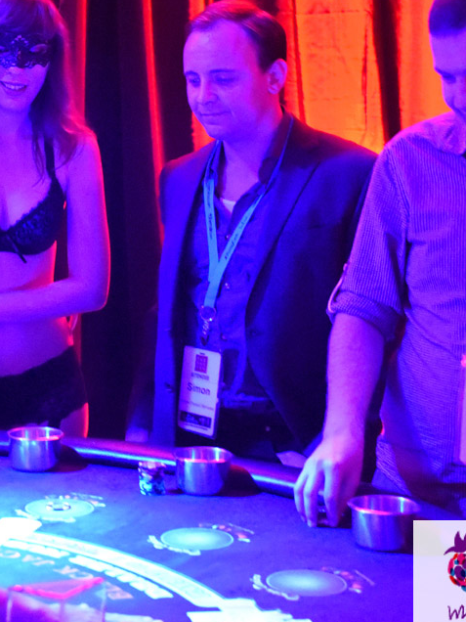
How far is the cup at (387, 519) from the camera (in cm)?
236.5
